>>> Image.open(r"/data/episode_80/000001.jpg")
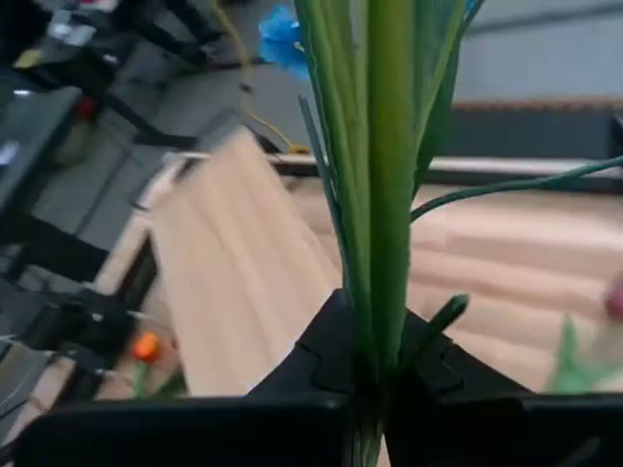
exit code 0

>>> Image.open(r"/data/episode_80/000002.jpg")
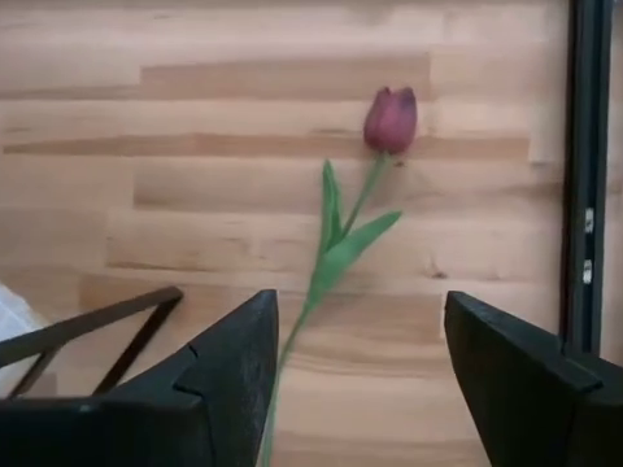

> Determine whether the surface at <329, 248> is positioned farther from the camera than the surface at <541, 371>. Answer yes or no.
yes
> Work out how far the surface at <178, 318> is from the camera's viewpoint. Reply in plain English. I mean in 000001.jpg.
The range from the camera to the surface at <178, 318> is 50.5 centimeters.
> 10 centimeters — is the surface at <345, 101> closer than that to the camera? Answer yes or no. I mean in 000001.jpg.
yes
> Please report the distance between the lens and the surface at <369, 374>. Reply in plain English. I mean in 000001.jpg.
The camera is separated from the surface at <369, 374> by 8.2 centimeters.
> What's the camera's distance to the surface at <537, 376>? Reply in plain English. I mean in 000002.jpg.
The z-distance from the camera to the surface at <537, 376> is 6.5 centimeters.
